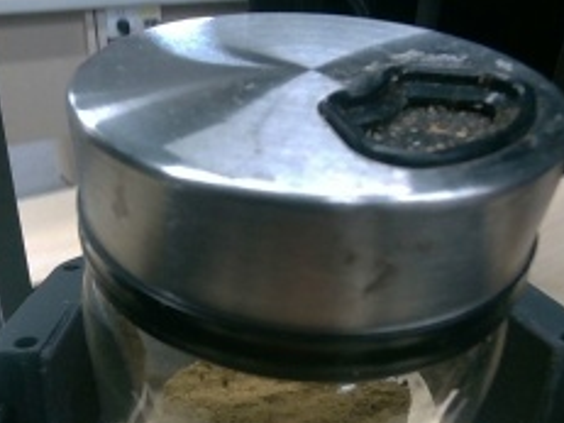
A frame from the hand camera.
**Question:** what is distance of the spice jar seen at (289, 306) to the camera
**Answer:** 5 centimeters

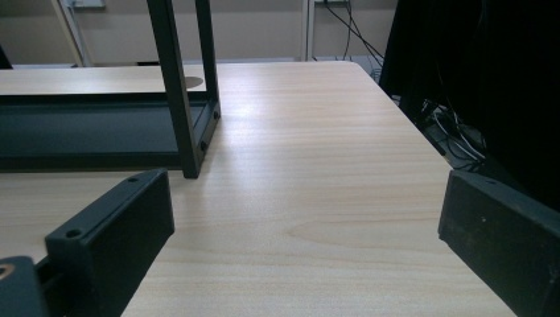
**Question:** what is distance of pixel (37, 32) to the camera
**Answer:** 117 centimeters

